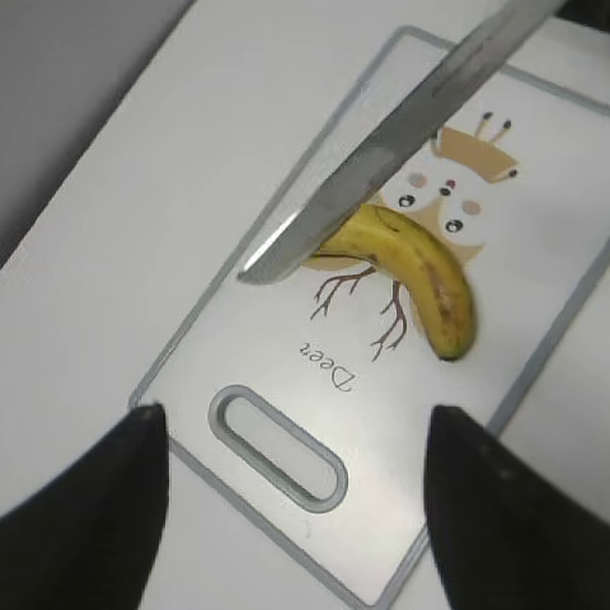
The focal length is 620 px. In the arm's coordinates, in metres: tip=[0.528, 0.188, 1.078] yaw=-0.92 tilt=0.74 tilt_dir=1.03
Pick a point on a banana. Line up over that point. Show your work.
Banana: pixel (379, 235)
Where the gripper would land: (437, 484)
Error right in the picture ≈ -0.023 m
Error up in the picture ≈ 0.150 m
Picture right, in the arm's axes = (cos(yaw), sin(yaw)) = (cos(-0.92), sin(-0.92)) = (0.606, -0.796)
Picture up, in the arm's axes = (-sin(yaw), cos(yaw)) = (0.796, 0.606)
Move = error right * picture right + error up * picture up = -0.023 * (0.606, -0.796) + 0.150 * (0.796, 0.606) = (0.105, 0.109) m
Target = tip + move = (0.528, 0.188) + (0.105, 0.109) = (0.633, 0.297) m
Length of the move = sqrt(0.105^2 + 0.109^2) = 0.151 m
Lined up before the move (within 0.02 m)? 0.151 >= 0.02, so no
